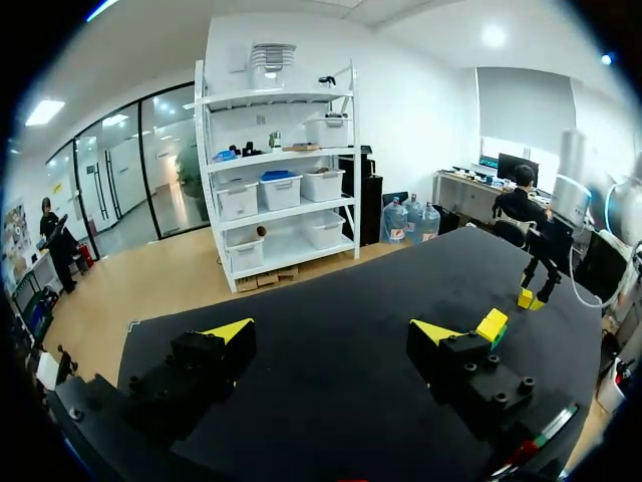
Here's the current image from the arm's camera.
Relative to the camera, is the spot at pixel x=247, y=381 nearer than the spot at pixel x=329, y=128? (Y/N)
Answer: Y
How far away does the spot at pixel x=413, y=218 sit from the point where this was shot (metres)? Tell me briefly.
Answer: The spot at pixel x=413, y=218 sits about 1.99 metres away.
Estimate the camera's range to the spot at pixel x=250, y=158. [metres] Tell me briefly.
Answer: 1.21 metres.
From the camera, how far is the spot at pixel x=189, y=194 (metres)? Tell me briefly.
Answer: Somewhere near 2.33 metres.
How much distance separates the camera from the spot at pixel x=350, y=411 (metres)? Tell me briefly.
Answer: Its depth is about 0.21 metres.
How far does the spot at pixel x=329, y=128 sit from the spot at pixel x=413, y=218 (metres)? Tell me briefly.
Answer: approx 1.21 metres
Less than 0.2 metres from the camera: is that where the spot at pixel x=275, y=298 is? (Y/N)
Answer: N
The spot at pixel x=247, y=381 to the spot at pixel x=275, y=298, how far (metres)? Tell me briefly.
Answer: Around 0.19 metres, point to point.
